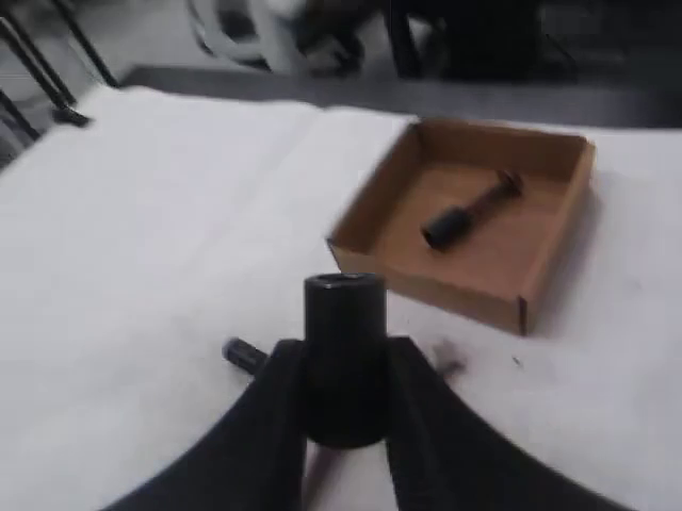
- How far is the cardboard box @ (491, 279) from where the picture was taken? Tell me briefly.
- Roughly 383 millimeters.
- narrower than 210 millimeters, the cardboard box @ (491, 279)? Return a boolean.
- True
